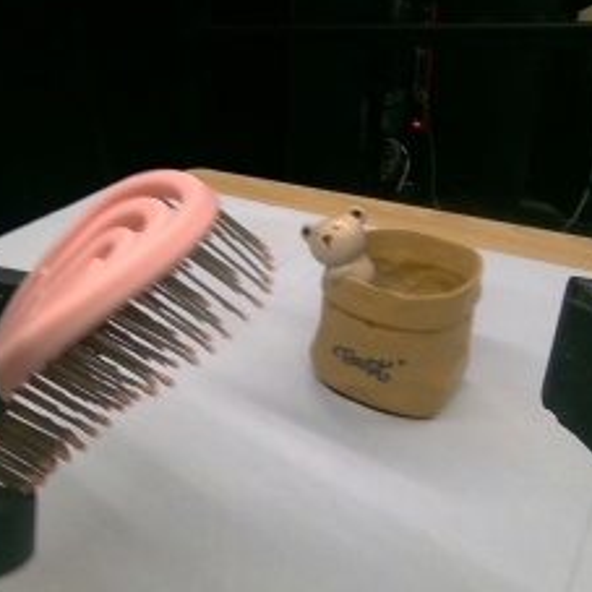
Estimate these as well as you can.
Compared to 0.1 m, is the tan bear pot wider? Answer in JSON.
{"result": false}
